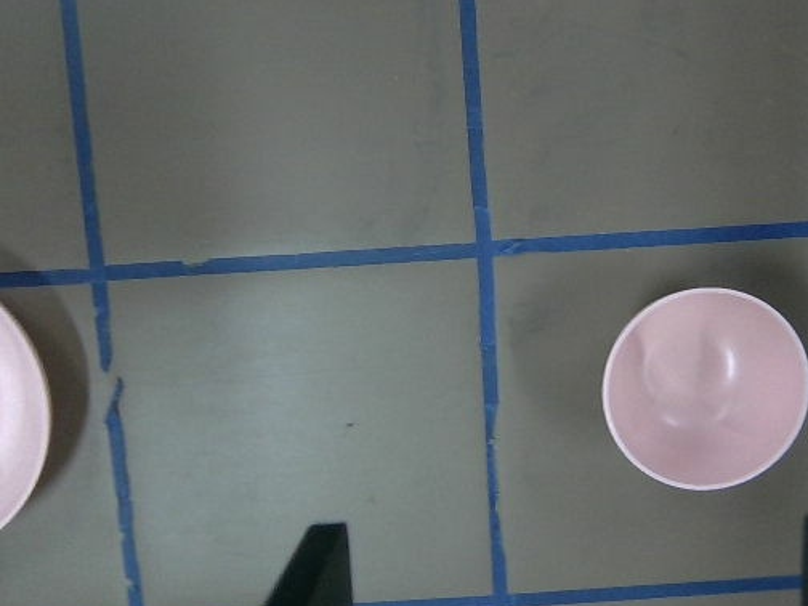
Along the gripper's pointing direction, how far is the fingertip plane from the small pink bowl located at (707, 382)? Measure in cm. Around 31.8 cm to go.
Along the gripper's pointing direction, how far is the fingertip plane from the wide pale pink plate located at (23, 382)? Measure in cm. Around 30.1 cm to go.
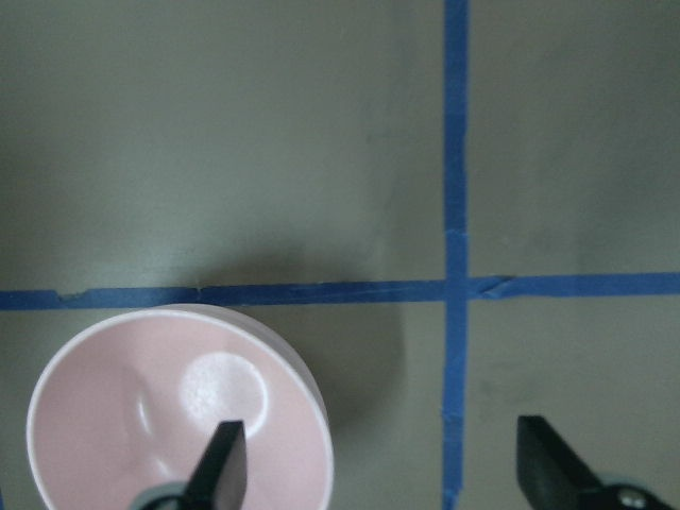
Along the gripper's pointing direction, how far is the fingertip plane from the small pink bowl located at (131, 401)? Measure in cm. Around 7.1 cm to go.
